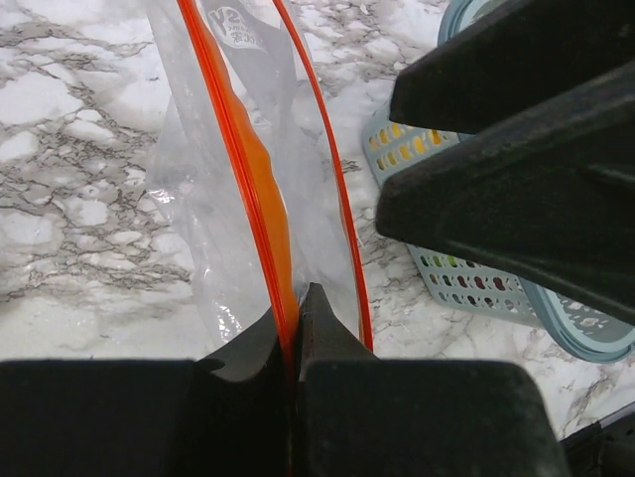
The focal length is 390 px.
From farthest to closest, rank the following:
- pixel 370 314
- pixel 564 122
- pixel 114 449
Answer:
pixel 370 314 → pixel 564 122 → pixel 114 449

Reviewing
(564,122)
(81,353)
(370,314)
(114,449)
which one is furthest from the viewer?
(370,314)

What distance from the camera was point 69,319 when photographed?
0.992 ft

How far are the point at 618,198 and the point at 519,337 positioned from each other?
488 millimetres

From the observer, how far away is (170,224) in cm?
33.7

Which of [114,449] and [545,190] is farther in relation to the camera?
[545,190]

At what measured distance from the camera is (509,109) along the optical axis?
110mm

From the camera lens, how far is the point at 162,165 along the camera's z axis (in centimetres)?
33.4

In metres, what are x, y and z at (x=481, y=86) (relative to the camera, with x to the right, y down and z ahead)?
(0.045, -0.044, 0.107)

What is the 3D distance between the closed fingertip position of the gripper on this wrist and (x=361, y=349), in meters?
0.07

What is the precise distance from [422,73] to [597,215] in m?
0.06

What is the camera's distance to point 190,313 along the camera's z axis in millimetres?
338

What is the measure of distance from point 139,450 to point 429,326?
0.44m

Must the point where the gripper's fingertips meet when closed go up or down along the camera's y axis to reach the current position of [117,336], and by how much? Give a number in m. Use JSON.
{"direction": "down", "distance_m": 0.057}

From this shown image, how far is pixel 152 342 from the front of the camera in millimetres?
324

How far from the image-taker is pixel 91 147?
31.9 centimetres

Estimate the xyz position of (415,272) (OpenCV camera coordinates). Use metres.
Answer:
(0.105, 0.032, 0.435)

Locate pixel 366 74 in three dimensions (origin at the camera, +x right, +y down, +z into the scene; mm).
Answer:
(51, -189, 432)

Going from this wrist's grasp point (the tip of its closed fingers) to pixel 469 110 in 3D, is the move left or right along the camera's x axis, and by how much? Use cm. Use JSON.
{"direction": "right", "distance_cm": 5.0}

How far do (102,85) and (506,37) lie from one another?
0.34 meters

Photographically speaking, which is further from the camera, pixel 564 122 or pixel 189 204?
pixel 189 204

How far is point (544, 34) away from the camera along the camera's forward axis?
9.7cm

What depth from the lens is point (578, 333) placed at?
10.96 inches

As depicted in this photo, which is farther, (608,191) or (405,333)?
(405,333)

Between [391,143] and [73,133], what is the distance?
272mm

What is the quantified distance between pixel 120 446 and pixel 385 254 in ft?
1.32

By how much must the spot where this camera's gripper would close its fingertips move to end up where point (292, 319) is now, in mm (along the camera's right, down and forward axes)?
(0, 1, -48)
